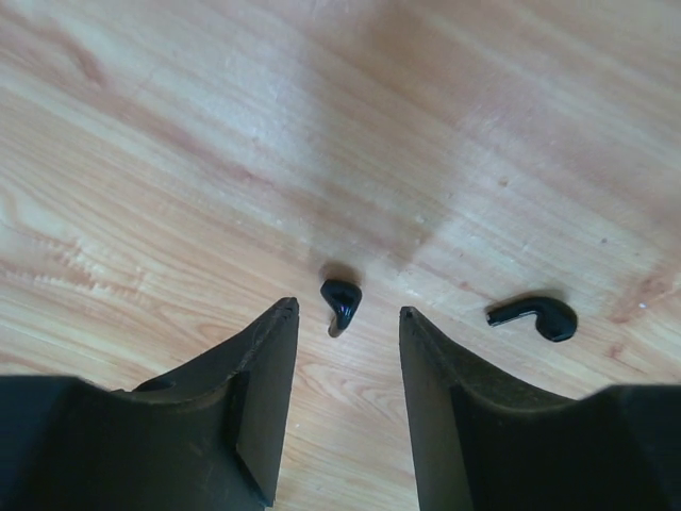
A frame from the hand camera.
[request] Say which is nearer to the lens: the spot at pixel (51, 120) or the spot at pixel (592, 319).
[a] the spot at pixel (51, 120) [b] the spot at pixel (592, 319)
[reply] a
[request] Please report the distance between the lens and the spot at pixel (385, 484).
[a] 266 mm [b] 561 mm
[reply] a
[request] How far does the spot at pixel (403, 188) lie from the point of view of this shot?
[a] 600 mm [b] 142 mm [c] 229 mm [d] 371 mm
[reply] b
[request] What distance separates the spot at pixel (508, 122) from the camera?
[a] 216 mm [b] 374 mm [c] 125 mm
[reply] c
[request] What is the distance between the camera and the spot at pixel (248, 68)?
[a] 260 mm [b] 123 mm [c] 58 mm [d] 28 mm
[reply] b
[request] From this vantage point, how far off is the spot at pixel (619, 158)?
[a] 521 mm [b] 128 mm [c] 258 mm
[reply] b
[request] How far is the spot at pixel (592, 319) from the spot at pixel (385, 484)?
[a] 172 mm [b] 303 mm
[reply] a
